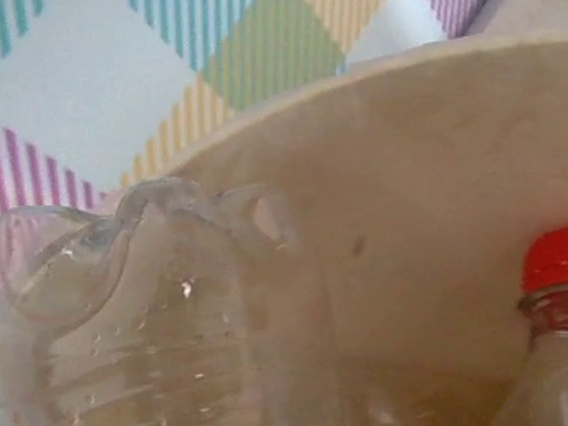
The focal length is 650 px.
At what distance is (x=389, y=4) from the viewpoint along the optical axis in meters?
0.483

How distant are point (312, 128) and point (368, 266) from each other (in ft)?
0.164

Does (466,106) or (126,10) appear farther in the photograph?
(126,10)

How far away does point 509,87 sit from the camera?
117mm

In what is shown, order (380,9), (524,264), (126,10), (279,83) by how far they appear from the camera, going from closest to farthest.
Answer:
(524,264), (126,10), (279,83), (380,9)

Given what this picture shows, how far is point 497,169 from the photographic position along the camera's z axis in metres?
0.135

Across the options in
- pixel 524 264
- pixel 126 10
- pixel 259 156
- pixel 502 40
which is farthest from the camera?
pixel 126 10

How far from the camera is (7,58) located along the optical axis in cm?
32.7

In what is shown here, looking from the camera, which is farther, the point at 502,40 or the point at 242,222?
the point at 242,222

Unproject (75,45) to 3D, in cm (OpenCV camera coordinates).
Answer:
(-10.3, -8.3, 34.5)

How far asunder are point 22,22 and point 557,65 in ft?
0.922

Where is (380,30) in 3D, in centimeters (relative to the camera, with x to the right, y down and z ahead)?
(7.2, -13.5, 48.5)

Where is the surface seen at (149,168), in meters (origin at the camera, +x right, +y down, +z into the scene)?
(-0.077, -0.026, 0.396)

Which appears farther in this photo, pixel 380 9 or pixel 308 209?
pixel 380 9

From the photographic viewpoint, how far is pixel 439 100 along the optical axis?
0.124m

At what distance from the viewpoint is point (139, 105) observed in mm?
379

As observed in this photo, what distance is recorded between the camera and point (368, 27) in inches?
18.75

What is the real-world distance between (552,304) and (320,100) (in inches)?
3.01

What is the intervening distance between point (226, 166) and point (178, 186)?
0.011 m

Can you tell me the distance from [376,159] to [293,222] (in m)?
0.027

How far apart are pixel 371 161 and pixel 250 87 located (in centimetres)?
29.7

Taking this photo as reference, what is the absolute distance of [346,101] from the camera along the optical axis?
0.426ft

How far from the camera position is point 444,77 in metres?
0.121
